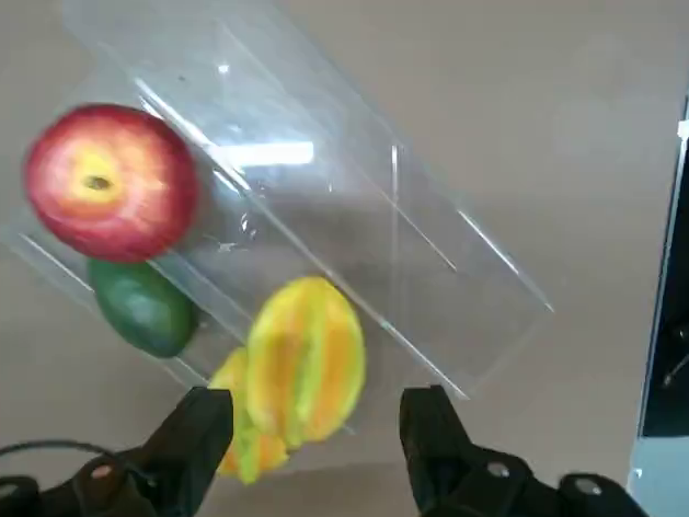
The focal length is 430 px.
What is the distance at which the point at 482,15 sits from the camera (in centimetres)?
35.8

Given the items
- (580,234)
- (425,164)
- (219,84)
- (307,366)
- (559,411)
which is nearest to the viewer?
(307,366)

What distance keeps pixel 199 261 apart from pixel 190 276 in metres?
0.016

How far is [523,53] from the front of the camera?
36.8 cm

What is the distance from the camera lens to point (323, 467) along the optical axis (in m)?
0.416

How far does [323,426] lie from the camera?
0.247 metres

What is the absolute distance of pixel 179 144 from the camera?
0.213 meters

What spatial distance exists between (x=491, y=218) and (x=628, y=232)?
0.145 meters

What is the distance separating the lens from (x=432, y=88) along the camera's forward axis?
36.3cm

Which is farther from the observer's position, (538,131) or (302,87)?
(538,131)

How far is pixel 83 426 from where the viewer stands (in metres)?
0.378

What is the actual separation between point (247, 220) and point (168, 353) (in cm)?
12.6

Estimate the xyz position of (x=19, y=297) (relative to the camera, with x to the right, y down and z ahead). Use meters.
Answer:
(-0.272, 0.033, 0.352)

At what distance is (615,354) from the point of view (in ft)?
1.424

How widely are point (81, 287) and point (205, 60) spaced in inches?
8.45

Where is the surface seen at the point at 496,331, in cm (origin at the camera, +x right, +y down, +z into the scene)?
(14.9, 7.1, 41.2)

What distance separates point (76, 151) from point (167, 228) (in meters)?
0.051

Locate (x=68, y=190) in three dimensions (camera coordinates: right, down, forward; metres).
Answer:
(-0.128, -0.032, 0.195)

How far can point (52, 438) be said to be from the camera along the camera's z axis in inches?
14.83

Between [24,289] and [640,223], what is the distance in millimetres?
564

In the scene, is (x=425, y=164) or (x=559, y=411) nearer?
(x=425, y=164)

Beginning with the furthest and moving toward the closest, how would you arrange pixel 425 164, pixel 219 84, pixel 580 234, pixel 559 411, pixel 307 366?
pixel 559 411 → pixel 580 234 → pixel 425 164 → pixel 219 84 → pixel 307 366
